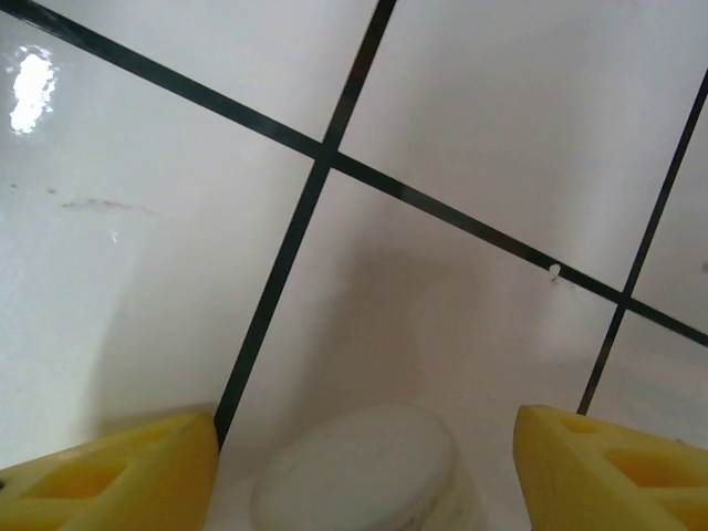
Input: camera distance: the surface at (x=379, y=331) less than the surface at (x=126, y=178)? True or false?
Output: false
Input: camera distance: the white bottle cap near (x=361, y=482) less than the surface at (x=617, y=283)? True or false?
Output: true
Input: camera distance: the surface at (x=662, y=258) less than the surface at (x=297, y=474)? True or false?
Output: false
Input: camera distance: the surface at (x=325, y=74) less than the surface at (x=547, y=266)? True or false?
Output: true
